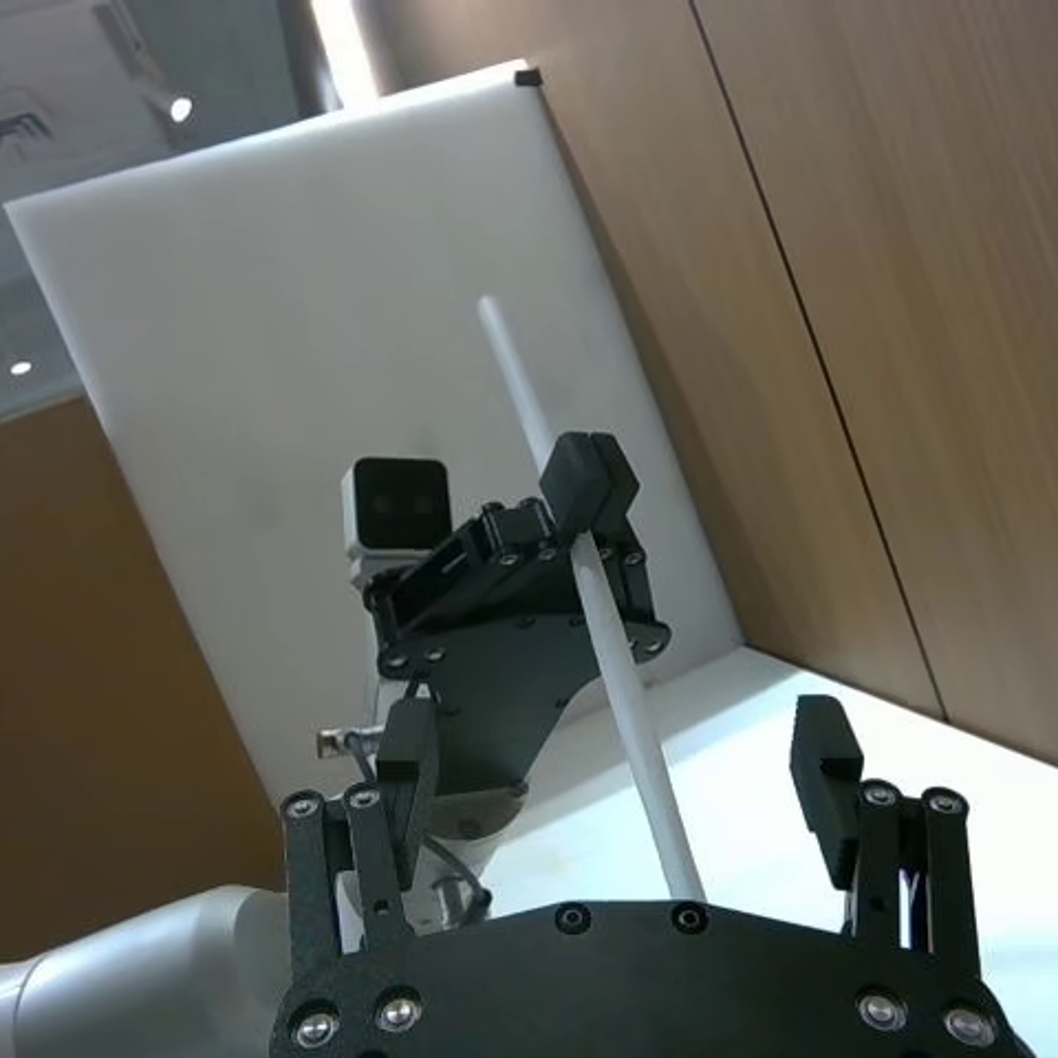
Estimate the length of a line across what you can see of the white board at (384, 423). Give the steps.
Physical span ≈ 52.9 cm
Endpoints: (143, 514), (626, 333)
Span in the image = √((626 - 143)² + (514 - 333)²) = 516 px
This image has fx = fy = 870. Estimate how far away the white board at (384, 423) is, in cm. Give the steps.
Depth = focal length · physical span / span in the image = 870 · 52.9 / 516 = 89.2 cm
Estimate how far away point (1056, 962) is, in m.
0.391
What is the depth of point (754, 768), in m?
0.696
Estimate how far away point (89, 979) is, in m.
0.363
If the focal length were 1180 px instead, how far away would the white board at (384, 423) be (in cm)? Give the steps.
Depth = focal length · physical span / span in the image = 1180 · 52.9 / 516 = 121.0 cm
